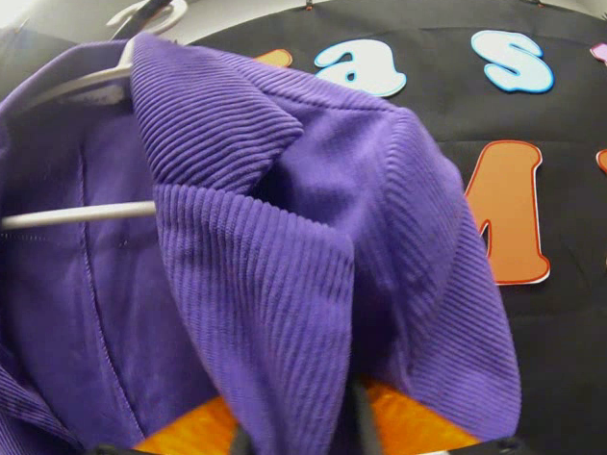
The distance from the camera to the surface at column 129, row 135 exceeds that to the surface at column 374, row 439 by 9.3cm.
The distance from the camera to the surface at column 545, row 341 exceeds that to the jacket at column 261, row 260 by 36.5cm.
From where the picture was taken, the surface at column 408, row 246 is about 10.8cm away.
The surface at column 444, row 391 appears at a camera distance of 11.3cm.
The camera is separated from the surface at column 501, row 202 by 52.7cm.
